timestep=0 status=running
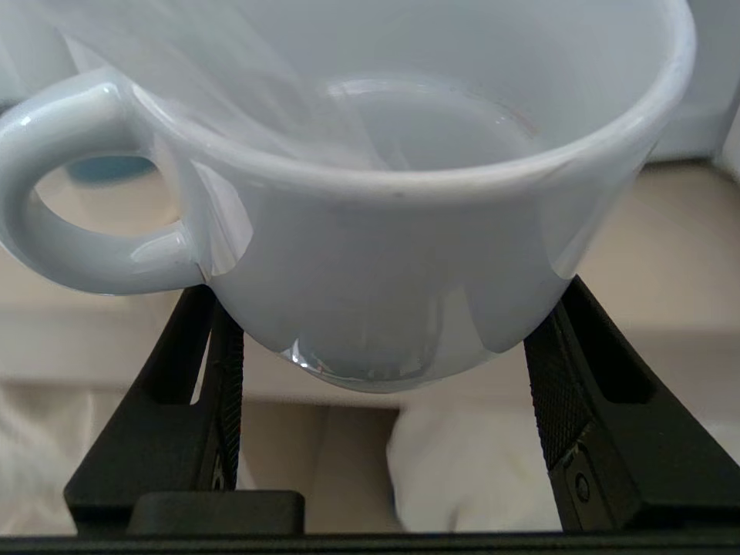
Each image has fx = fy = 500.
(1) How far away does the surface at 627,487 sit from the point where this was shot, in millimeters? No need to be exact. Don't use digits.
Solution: seventy-four millimetres
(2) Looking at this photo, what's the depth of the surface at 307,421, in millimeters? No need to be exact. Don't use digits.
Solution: seven hundred twenty-eight millimetres
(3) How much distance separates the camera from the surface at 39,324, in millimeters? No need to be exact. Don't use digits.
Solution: three hundred seventy-three millimetres
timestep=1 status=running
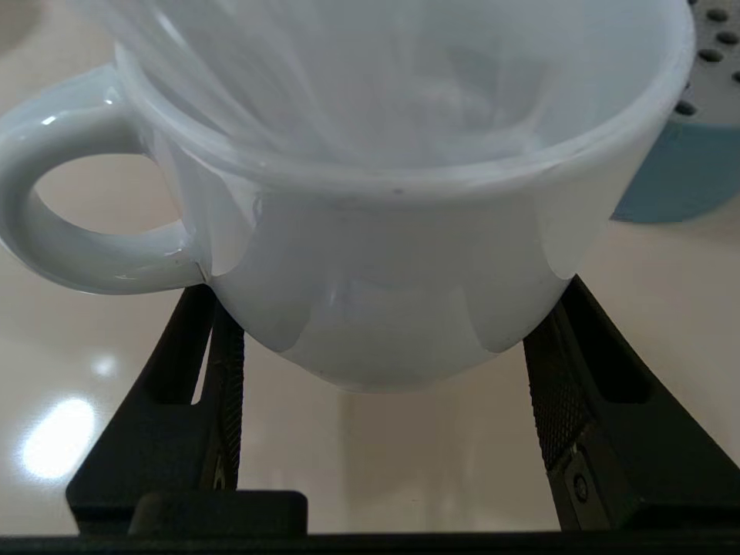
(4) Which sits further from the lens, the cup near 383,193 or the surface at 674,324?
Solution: the surface at 674,324
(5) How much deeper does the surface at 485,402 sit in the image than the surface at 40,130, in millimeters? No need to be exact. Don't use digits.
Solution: ninety-six millimetres
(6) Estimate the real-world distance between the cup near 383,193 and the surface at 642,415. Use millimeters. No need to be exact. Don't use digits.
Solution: fifty-eight millimetres
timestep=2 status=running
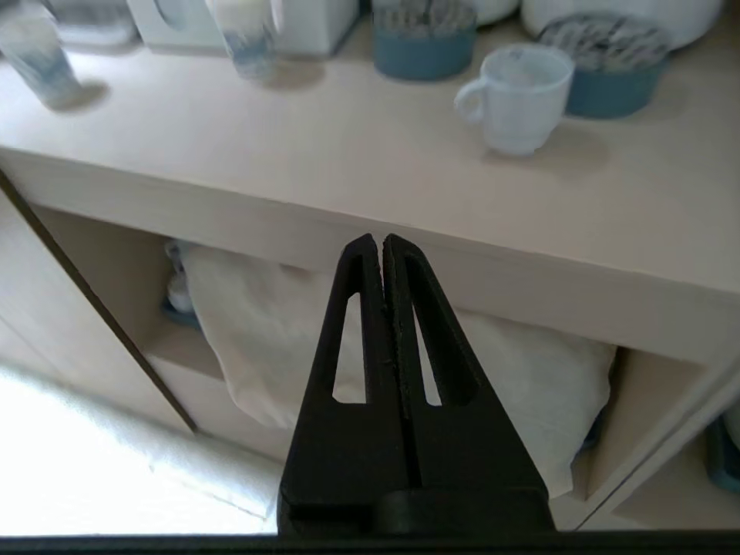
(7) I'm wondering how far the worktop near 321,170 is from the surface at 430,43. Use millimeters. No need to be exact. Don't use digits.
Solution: one hundred ninety-three millimetres
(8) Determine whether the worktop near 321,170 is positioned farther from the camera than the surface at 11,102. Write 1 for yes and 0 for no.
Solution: 0
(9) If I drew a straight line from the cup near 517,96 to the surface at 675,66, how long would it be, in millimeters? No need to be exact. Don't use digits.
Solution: two hundred fifty-one millimetres
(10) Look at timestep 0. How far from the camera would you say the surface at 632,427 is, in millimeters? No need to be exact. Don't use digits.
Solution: eighty-one millimetres
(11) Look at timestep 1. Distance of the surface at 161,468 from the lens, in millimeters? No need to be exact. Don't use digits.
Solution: seventy-two millimetres
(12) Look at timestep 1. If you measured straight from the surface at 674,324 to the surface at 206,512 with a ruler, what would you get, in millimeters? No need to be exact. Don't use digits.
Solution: one hundred eighty-two millimetres
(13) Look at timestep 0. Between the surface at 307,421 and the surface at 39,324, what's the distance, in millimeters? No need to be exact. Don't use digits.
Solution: four hundred twenty-seven millimetres
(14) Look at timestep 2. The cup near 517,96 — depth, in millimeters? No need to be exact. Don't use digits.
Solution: four hundred fourteen millimetres
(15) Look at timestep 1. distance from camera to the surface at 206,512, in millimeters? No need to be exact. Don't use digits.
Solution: sixty-three millimetres
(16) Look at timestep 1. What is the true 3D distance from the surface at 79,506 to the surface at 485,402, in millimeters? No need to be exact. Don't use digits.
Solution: one hundred thirty millimetres
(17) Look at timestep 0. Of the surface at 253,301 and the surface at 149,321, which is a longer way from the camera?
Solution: the surface at 149,321
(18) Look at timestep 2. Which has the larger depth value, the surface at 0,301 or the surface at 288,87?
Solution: the surface at 0,301
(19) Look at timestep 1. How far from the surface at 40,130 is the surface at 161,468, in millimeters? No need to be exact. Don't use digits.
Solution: fifty-five millimetres
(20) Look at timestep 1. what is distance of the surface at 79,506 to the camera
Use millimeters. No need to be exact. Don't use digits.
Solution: sixty-seven millimetres
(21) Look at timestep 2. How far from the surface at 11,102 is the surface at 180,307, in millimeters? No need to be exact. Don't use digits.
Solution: four hundred forty-four millimetres
